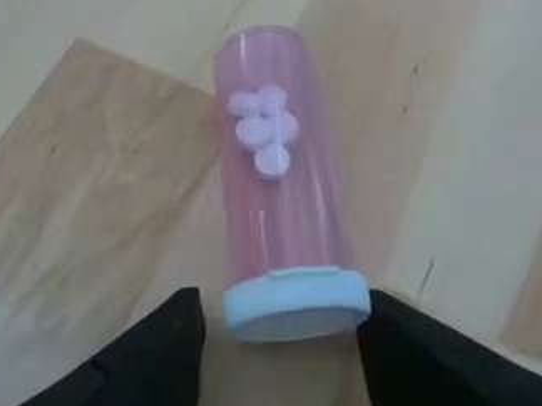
**Question:** Please give the horizontal and the vertical move that line up the jaws with the pink bottle @ column 276, row 181.
**Answer:** In its own frame, the gripper should go toward the pink bottle @ column 276, row 181 by 0 centimeters left and 3 centimeters up.

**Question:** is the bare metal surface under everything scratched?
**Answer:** The surface isn't bare metal, it looks like light wood.

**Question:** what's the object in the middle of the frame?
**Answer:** pink see-through pill bottle

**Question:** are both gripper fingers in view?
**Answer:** yes, both are

